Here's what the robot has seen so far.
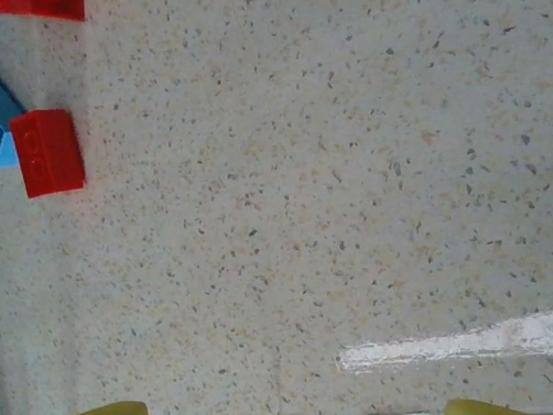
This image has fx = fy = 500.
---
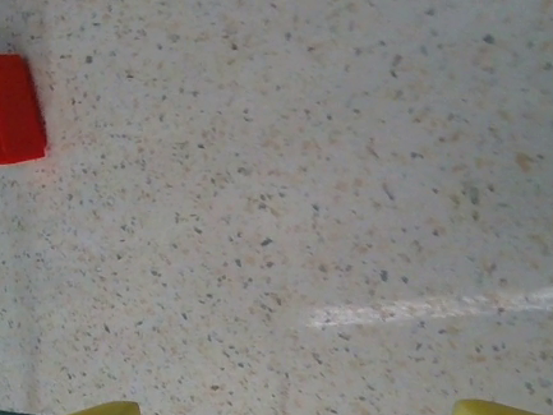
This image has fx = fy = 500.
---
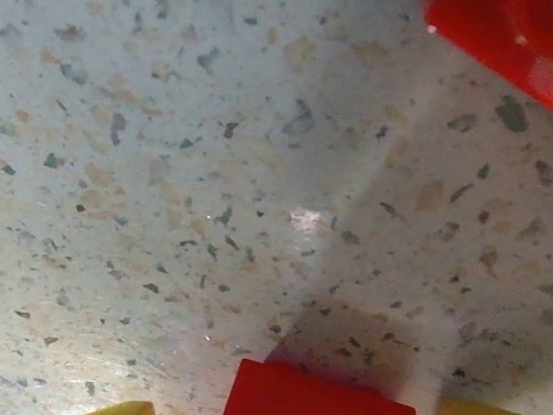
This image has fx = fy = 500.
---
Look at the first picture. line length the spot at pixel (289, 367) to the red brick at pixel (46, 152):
0.183 m
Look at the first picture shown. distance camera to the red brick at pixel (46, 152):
0.291 m
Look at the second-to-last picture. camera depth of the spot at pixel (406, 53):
0.149 m
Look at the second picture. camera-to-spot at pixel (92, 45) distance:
0.216 m
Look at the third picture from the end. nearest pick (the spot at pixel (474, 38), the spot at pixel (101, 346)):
The spot at pixel (474, 38)
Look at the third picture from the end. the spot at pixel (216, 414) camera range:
0.282 m
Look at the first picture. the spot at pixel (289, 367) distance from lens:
0.244 m
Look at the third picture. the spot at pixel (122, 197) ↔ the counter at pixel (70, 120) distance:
0.014 m
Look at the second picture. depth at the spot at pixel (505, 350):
0.155 m
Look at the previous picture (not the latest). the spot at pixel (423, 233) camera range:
0.160 m
